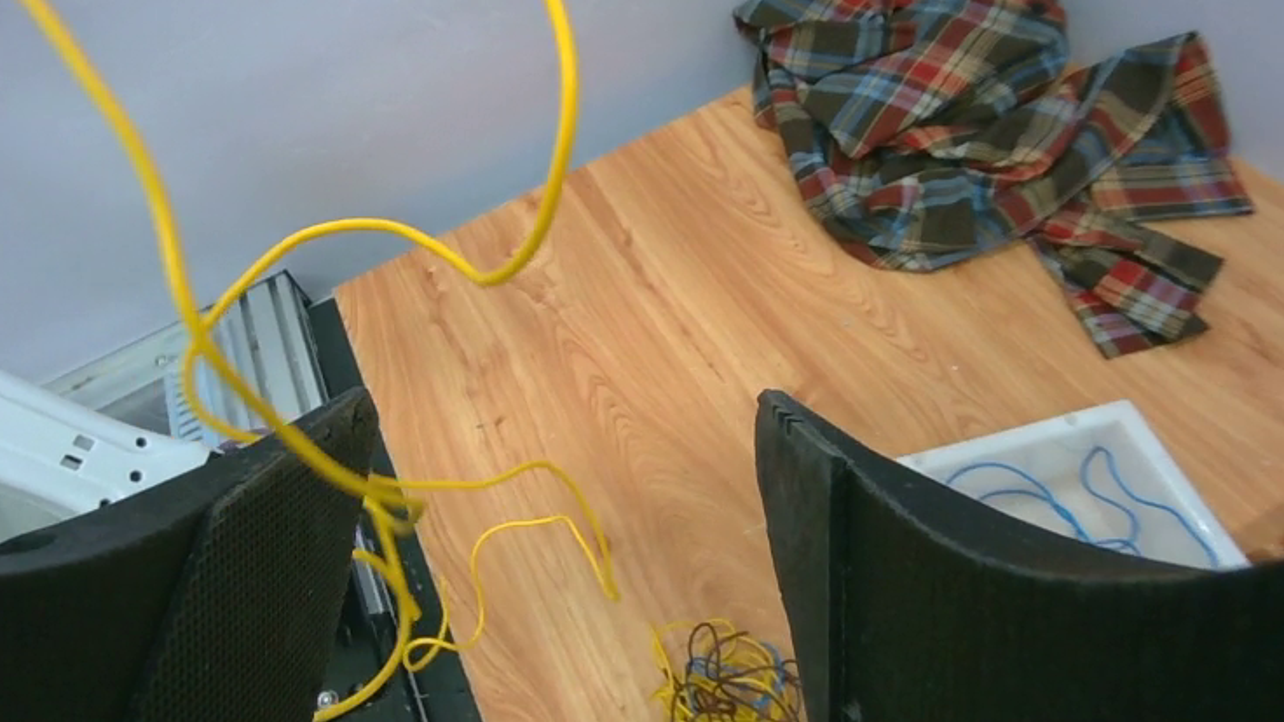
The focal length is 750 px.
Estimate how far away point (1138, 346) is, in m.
0.52
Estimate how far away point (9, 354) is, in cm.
66.7
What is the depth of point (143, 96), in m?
0.57
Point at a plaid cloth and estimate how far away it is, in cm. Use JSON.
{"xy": [965, 149], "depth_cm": 59.9}
